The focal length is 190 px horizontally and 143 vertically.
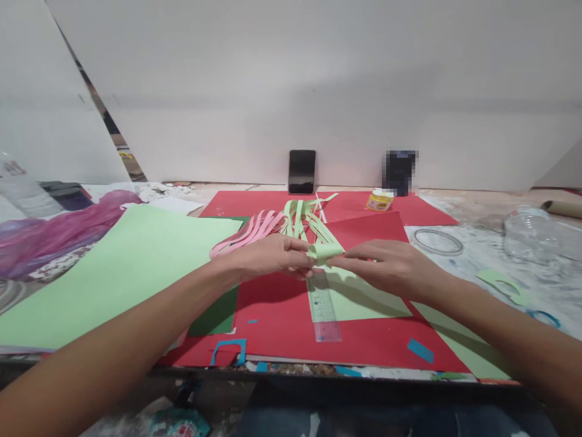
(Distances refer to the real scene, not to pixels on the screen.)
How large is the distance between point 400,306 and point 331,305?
0.09 meters

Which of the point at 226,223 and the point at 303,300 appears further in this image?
the point at 226,223

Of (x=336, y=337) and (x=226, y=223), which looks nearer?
(x=336, y=337)

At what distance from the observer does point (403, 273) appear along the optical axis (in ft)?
0.63

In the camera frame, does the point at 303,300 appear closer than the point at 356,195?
Yes

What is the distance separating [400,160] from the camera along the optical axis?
1.700 feet

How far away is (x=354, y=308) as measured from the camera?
0.26m

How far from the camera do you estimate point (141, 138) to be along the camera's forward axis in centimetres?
53.9

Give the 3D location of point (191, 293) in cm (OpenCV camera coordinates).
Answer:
(-10.0, 9.9, 19.2)

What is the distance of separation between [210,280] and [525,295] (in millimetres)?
438

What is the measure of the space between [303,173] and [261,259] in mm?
417

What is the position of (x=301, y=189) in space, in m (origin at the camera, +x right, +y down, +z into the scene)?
(0.031, -0.113, 0.559)

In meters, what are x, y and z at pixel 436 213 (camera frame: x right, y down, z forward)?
(0.360, -0.016, 0.479)

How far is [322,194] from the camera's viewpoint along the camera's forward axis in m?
0.58

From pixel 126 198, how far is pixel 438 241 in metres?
0.69

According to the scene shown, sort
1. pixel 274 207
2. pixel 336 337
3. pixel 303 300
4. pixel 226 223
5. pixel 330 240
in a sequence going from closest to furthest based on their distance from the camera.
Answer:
pixel 336 337 < pixel 303 300 < pixel 330 240 < pixel 226 223 < pixel 274 207

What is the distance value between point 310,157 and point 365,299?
46.2 centimetres

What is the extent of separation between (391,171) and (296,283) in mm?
469

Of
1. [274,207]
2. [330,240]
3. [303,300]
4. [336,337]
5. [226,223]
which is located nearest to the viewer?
[336,337]

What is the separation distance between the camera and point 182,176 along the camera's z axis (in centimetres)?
62.9

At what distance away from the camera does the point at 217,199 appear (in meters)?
0.54

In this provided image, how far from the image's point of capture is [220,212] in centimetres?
47.7

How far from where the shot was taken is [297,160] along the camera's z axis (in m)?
0.53
